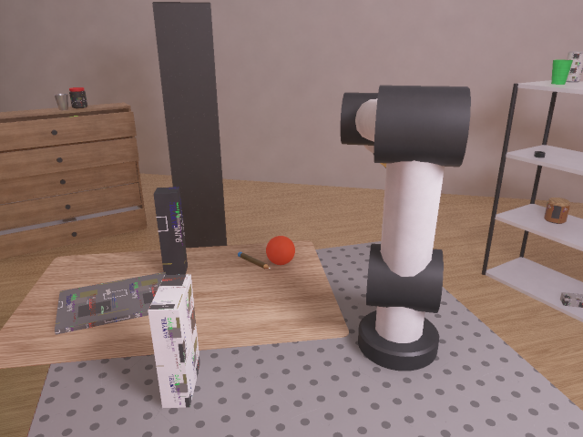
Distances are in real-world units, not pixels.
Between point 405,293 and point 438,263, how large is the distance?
0.213ft

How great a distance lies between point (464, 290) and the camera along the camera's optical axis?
2.11 metres

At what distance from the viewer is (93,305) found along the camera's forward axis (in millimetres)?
870

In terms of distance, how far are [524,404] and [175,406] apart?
19.31 inches

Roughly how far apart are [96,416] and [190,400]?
12.9cm

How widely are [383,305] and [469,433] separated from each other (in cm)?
20.3

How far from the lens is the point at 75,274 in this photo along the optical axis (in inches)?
39.43

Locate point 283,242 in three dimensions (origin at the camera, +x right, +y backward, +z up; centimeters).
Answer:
(-1.7, -100.3, -5.3)

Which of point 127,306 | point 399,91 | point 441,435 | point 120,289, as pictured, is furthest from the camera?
point 120,289

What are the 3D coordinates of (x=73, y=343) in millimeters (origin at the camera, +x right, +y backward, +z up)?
(-371, -778, -213)

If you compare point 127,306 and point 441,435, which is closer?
point 441,435

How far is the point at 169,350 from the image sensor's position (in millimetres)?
607

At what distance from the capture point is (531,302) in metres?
2.02

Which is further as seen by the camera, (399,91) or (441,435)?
(441,435)

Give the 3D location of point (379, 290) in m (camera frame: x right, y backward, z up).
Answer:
(0.130, -0.679, -0.107)

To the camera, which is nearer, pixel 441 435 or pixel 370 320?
pixel 441 435

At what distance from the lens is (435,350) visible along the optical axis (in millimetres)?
722

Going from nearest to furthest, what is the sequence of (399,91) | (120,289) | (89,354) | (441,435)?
(399,91) → (441,435) → (89,354) → (120,289)

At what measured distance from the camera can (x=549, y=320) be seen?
188.9 centimetres

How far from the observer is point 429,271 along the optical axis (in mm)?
665

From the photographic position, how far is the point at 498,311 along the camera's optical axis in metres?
1.95

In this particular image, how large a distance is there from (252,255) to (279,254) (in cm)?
10.6

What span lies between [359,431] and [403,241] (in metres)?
0.26
